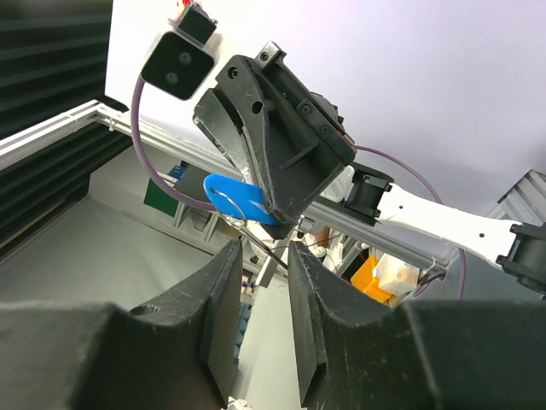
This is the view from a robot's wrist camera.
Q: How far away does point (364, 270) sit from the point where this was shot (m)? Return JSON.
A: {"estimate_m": 1.087}
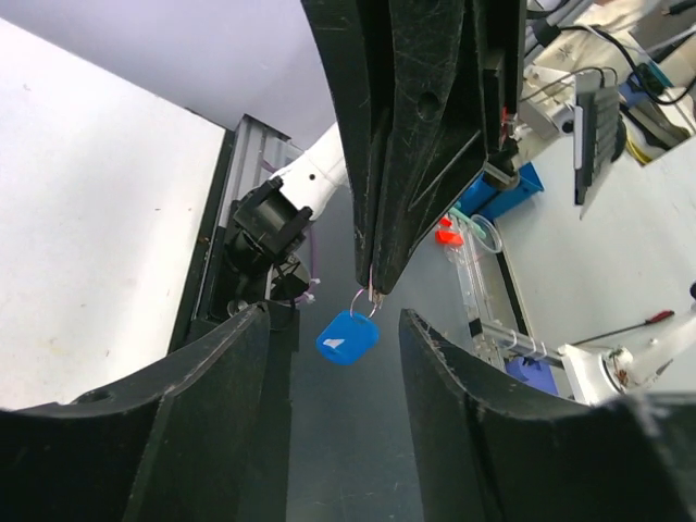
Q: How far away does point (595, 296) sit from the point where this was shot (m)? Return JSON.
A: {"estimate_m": 2.217}
